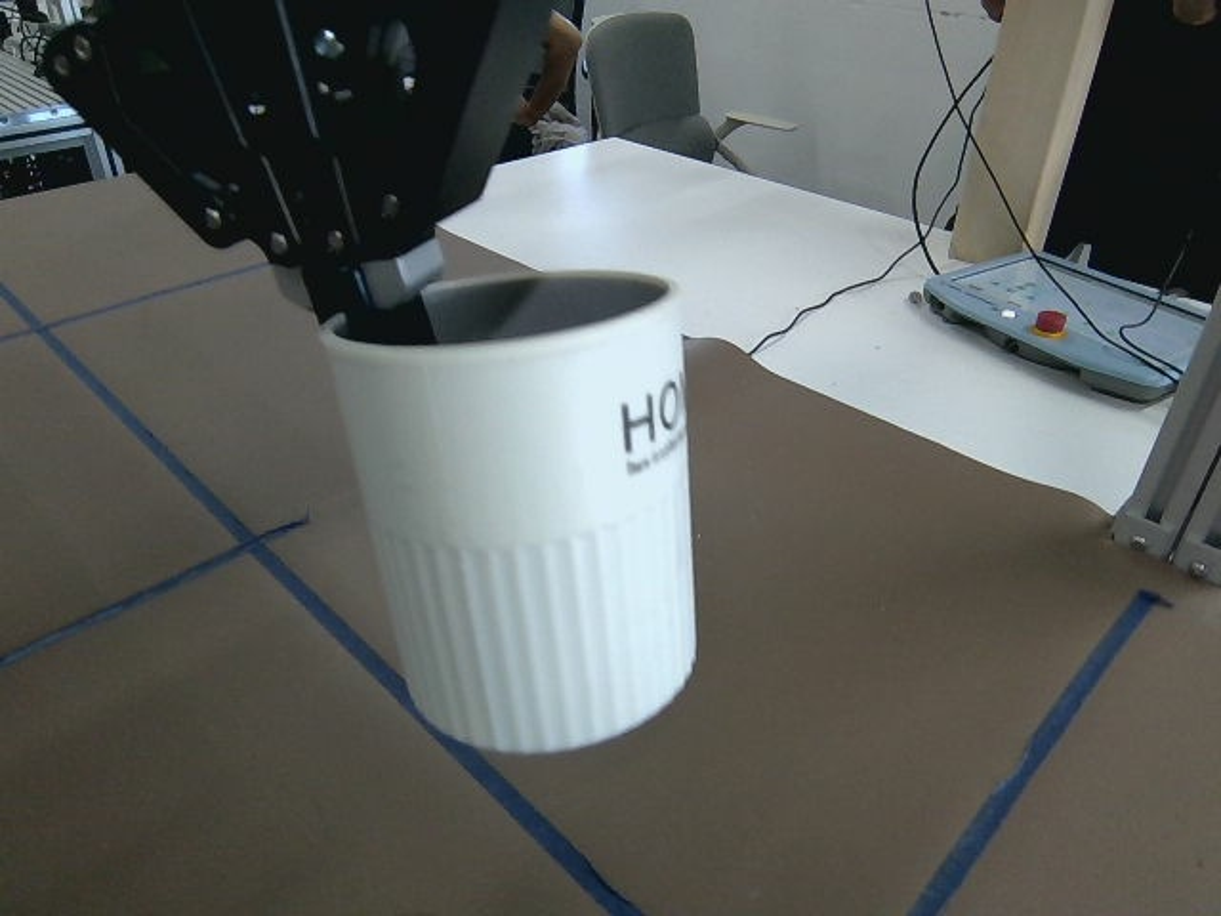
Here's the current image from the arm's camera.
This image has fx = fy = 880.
(1) Exceeds 0.1 m in width: the cup at <519, 443>? Return a boolean.
Solution: false
(2) length the cup at <519, 443> please
Solution: roughly 0.128 m
(3) Estimate how far from the lens the cup at <519, 443> is.
Solution: roughly 0.187 m
